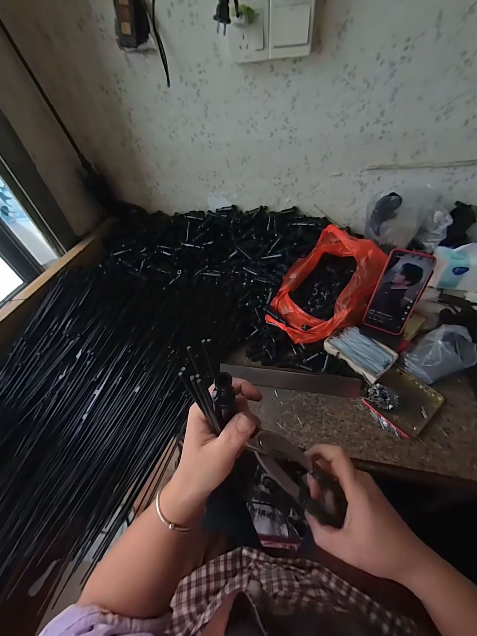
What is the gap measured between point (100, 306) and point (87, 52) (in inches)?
24.84

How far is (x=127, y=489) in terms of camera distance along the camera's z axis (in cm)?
42.6

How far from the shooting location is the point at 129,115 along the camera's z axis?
697 mm

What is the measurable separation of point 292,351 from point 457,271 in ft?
1.45

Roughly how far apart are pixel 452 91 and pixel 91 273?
96.0 centimetres

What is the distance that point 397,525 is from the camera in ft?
0.78

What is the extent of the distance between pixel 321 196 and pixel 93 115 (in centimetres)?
70.5

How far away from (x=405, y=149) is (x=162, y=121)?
64.8 cm

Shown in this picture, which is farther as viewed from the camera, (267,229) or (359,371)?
(267,229)

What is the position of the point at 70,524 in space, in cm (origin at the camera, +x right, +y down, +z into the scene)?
(-26.2, 32.2, 38.7)

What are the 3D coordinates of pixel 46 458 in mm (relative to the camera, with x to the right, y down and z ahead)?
(-336, 247, 435)

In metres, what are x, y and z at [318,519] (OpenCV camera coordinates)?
(0.080, 0.203, 0.249)

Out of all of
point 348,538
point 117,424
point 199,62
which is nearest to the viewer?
point 348,538

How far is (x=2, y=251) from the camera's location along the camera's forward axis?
2.840ft

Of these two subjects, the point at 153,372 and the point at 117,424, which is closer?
the point at 117,424

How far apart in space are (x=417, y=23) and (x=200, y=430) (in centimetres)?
82.0

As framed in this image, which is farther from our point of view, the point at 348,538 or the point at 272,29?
the point at 272,29

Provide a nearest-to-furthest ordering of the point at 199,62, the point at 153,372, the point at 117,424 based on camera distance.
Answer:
1. the point at 117,424
2. the point at 153,372
3. the point at 199,62

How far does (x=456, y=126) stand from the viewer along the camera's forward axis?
1.902 feet

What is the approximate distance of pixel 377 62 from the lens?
1.747ft

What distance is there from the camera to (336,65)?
1.789 ft

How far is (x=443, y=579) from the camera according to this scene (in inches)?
8.84

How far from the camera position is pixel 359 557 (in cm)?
22.3
